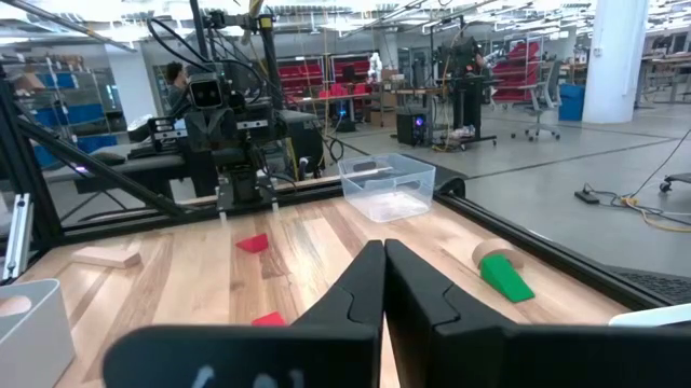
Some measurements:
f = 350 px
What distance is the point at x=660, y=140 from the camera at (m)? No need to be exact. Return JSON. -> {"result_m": 4.38}
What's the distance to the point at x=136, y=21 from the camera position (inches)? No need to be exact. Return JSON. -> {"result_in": 153}
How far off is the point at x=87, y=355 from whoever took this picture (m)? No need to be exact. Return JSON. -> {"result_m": 0.36}
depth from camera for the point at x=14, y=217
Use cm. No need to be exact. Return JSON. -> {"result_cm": 58}
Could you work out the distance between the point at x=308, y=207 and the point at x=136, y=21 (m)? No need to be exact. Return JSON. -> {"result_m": 4.40}
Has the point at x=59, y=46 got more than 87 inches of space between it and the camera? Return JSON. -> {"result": true}
